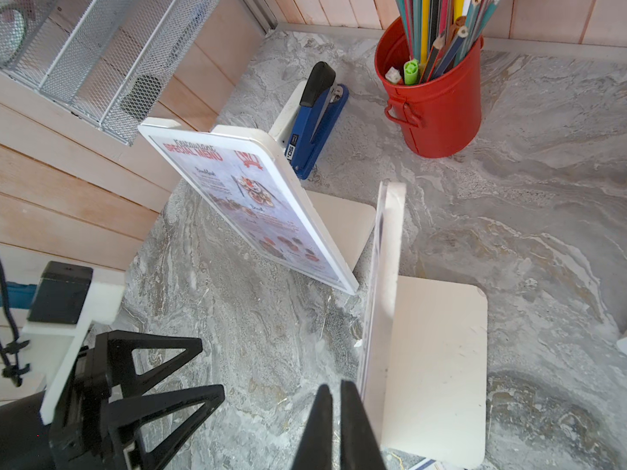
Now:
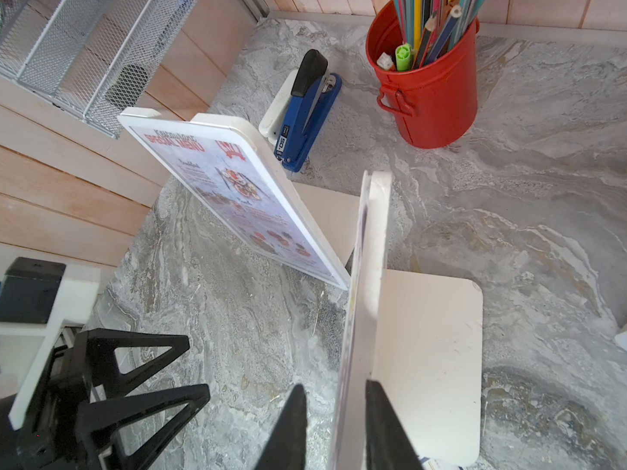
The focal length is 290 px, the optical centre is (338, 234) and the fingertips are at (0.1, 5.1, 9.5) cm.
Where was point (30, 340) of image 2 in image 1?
[60, 339]
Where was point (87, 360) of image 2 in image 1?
[108, 360]
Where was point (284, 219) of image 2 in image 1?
[295, 225]
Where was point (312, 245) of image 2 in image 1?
[322, 251]
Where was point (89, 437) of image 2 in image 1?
[116, 432]
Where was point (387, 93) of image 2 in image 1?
[395, 105]
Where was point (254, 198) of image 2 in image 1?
[268, 205]
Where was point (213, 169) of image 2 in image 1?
[229, 177]
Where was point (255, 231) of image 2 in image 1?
[265, 237]
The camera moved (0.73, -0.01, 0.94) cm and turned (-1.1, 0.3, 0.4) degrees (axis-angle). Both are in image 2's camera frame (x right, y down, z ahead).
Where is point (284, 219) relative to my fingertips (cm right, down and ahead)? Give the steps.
Match in image 1: (295, 225)
Lens distortion: small
Without the rotation = (295, 225) rotated by (1.1, -0.3, -0.4) degrees = (293, 220)
Disparity in x = 293 - 284 = 9 px, too small to triangulate
Depth ≈ 24.5 cm
Right of the camera = (x - centre x) × depth / focal length = (284 - 338) × 24.5 / 290 = -4.6 cm
Down from the camera = (y - centre y) × depth / focal length = (219 - 234) × 24.5 / 290 = -1.3 cm
From the fingertips = (right, down, depth) - fingertips = (-4.6, -1.3, 24.5) - (0.1, 5.1, 9.5) = (-4.7, -6.4, 15.0) cm
Would the fingertips close on that exact spot? no
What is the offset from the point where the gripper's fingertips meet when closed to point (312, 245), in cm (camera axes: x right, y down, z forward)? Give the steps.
Match in image 1: (322, 251)
Lens distortion: small
Without the rotation = (322, 251) rotated by (1.1, -0.3, -0.4) degrees = (321, 246)
Disparity in x = 321 - 312 = 9 px, too small to triangulate
Depth ≈ 26.6 cm
Right of the camera = (x - centre x) × depth / focal length = (312 - 338) × 26.6 / 290 = -2.4 cm
Down from the camera = (y - centre y) × depth / focal length = (245 - 234) × 26.6 / 290 = 1.0 cm
From the fingertips = (right, down, depth) - fingertips = (-2.4, 1.0, 26.6) - (0.1, 5.1, 9.5) = (-2.5, -4.1, 17.1) cm
Would the fingertips close on that exact spot? no
